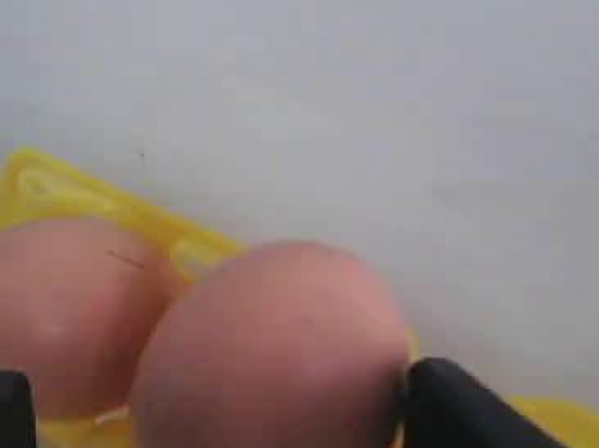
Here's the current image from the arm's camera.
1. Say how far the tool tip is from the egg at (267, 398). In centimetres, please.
Around 1.0 cm, I'd say.
